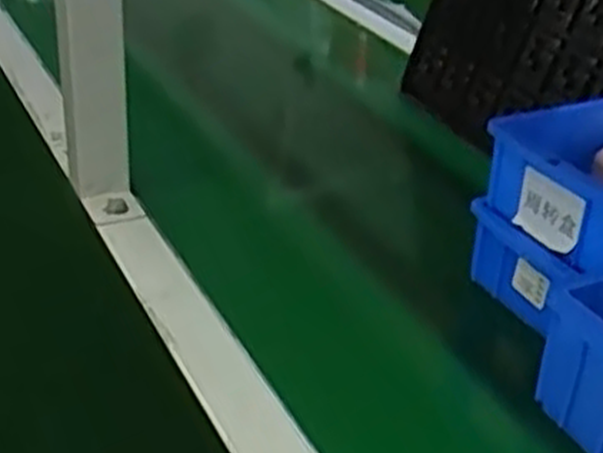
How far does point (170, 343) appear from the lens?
0.56m

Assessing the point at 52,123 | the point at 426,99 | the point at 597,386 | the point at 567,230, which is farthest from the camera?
the point at 426,99

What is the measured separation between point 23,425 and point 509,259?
1.102ft

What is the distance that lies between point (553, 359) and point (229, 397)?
19.0 cm

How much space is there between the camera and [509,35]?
870 millimetres

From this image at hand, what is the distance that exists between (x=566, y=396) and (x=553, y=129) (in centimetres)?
21.0

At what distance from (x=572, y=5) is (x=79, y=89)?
444 mm

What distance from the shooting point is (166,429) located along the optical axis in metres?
0.50

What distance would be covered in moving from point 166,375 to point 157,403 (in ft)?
0.08

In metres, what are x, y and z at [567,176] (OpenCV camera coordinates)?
(0.166, -0.031, 0.562)

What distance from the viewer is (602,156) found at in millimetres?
654

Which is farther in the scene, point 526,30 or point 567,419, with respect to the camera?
point 526,30

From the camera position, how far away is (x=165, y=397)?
52.7 cm

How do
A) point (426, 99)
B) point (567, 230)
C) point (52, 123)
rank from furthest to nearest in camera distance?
1. point (426, 99)
2. point (52, 123)
3. point (567, 230)

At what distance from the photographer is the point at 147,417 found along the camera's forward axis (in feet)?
1.68

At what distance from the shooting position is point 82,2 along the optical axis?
2.370 ft

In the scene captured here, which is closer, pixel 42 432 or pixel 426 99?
pixel 42 432

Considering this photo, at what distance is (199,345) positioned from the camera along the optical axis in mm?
574

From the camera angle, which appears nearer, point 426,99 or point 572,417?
point 572,417

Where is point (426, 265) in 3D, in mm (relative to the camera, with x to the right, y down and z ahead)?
(92, 28, 660)

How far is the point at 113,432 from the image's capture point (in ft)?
1.63

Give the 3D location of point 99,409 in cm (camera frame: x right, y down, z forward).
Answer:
(-11.5, 10.4, 51.0)

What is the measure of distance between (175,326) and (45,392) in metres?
0.10
